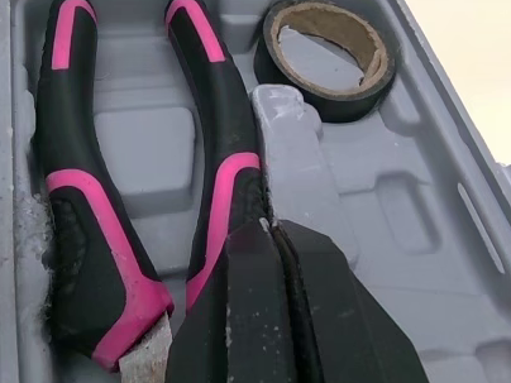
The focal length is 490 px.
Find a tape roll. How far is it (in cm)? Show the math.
Pixel: (324, 19)
Edges: (263, 22), (385, 93)
Span in the image = sqrt((385 - 263)**2 + (93 - 22)**2) = 141 px
Actual span ~ 4.0 cm
Depth = focal length * actual span / span in the image = 490 * 4.0 / 141 = 13.9 cm
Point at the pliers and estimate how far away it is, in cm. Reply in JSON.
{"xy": [110, 301], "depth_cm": 9.3}
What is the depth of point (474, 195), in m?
0.12
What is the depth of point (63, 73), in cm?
11.8
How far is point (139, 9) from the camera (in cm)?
14.2
